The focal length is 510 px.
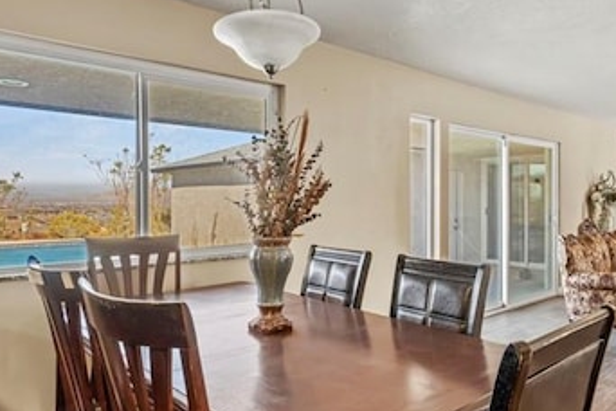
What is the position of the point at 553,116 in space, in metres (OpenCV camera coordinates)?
(3.16, -1.14, 6.12)

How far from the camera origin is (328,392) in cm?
137

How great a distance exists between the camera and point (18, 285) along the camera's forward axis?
270 centimetres

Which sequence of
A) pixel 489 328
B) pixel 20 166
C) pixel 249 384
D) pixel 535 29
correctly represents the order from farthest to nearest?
pixel 489 328 → pixel 535 29 → pixel 20 166 → pixel 249 384

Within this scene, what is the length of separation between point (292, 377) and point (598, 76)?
4.35m

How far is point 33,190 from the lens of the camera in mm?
2803

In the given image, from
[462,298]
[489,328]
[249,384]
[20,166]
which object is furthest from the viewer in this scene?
[489,328]

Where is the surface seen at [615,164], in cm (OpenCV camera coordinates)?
(473, -62, 725)

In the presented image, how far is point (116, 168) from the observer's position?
9.94 ft

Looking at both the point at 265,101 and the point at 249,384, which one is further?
the point at 265,101

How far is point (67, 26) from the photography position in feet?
9.12

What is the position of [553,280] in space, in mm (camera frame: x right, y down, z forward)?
(3225, 975, 6288)

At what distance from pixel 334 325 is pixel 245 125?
1.90 m

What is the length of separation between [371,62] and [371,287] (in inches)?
72.8

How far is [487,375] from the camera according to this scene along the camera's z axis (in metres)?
1.43

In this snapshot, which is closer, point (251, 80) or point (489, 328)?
point (251, 80)

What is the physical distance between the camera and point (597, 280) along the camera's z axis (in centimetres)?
381

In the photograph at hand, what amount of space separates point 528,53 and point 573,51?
13.4 inches

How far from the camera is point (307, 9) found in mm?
3113

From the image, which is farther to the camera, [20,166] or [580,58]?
[580,58]

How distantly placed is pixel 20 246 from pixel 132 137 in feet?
2.59

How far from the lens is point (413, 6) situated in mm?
2981

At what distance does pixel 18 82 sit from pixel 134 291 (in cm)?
120
